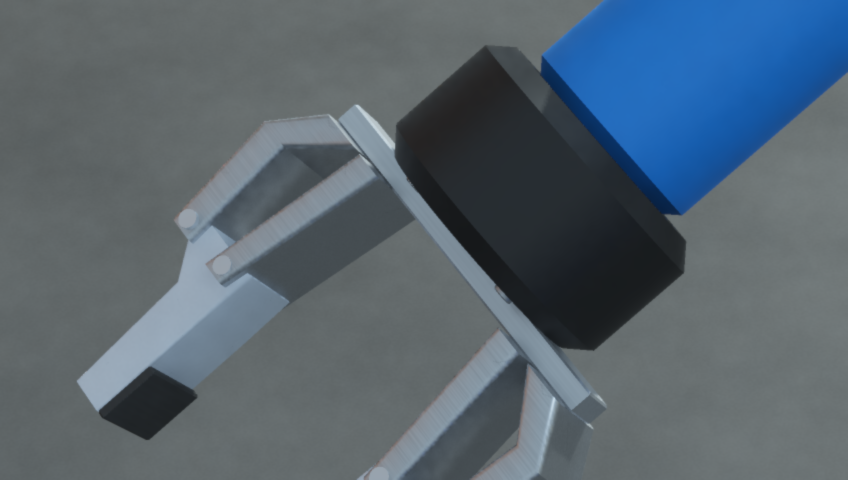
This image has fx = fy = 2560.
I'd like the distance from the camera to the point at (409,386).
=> The depth is 751 mm.
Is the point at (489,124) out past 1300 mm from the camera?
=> No
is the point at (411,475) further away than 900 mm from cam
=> No
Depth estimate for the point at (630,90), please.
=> 536 mm from the camera.
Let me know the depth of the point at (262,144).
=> Estimated at 576 mm.
